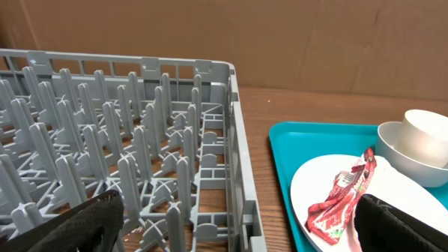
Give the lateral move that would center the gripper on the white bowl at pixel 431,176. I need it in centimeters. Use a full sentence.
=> Lining my fingers up with the white bowl at pixel 431,176 takes a sideways move of 25.9 centimeters to the right.
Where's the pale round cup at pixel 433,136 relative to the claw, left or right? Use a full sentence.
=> To line up with the pale round cup at pixel 433,136, the gripper must shift right.
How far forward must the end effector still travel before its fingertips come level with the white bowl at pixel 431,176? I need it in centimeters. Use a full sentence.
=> The white bowl at pixel 431,176 lies ahead of the gripper tips, along the gripper axis, by 18.6 centimeters.
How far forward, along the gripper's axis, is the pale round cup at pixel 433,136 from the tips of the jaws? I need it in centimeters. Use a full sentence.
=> Moving straight along its axis, the tool tip reaches the level of the pale round cup at pixel 433,136 after 19.8 centimeters.
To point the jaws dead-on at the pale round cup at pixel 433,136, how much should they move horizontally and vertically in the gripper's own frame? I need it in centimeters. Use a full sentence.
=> The sideways and vertical offset from the gripper's axis to the pale round cup at pixel 433,136 is 25.0 centimeters to the right and 8.8 centimeters down.
